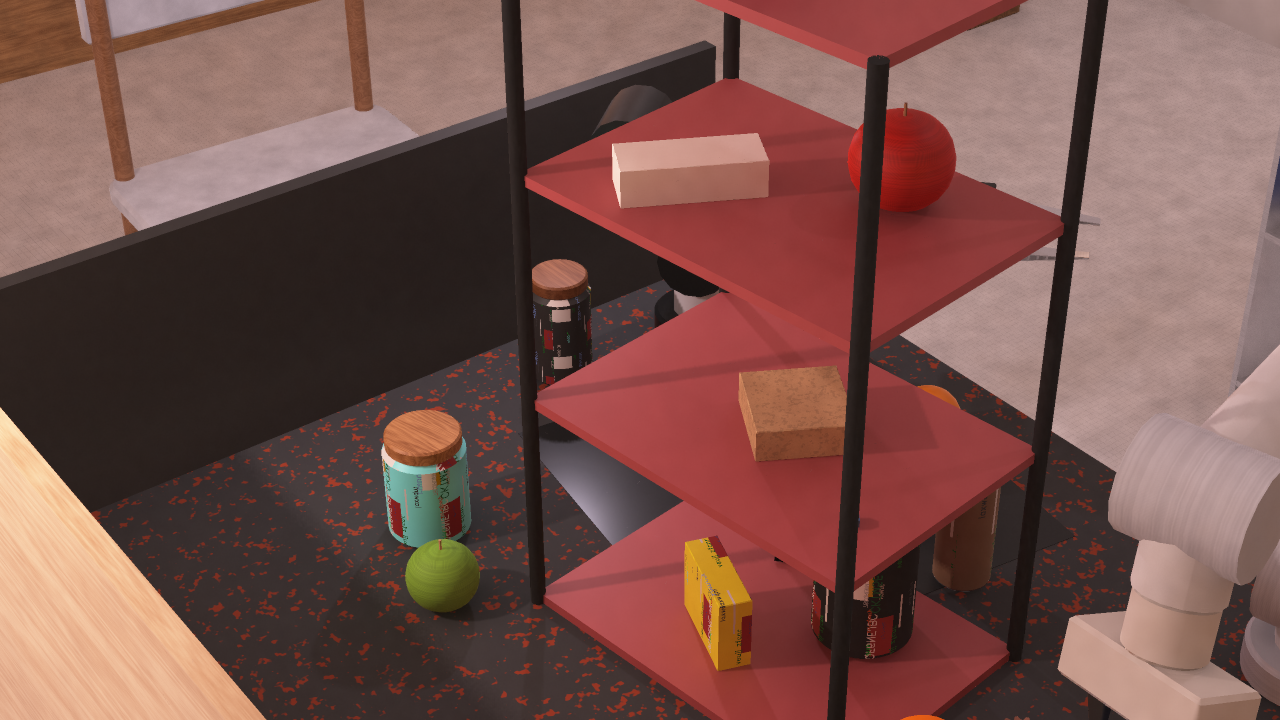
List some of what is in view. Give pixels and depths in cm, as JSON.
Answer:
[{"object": "box", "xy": [794, 412], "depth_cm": 163.0}]

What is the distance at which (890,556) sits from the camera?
152.6cm

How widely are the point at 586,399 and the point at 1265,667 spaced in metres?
0.615

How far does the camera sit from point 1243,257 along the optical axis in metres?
3.544

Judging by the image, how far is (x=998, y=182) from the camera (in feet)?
12.383

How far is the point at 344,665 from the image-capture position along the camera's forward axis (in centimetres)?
175.8

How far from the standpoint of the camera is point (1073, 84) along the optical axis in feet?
13.486

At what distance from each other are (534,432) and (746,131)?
1.028 ft

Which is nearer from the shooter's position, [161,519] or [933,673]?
[933,673]

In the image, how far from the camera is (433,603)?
1.786 m

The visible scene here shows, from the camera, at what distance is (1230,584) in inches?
53.79

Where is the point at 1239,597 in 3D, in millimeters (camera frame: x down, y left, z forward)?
(215, -542, 1824)

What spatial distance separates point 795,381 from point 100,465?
771 mm

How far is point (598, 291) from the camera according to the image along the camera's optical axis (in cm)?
235.8

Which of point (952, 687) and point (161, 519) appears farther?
point (161, 519)

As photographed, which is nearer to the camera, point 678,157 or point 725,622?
point 678,157

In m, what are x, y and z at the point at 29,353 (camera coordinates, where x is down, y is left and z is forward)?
(-0.006, 0.582, 1.924)

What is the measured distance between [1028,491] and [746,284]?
1.182ft
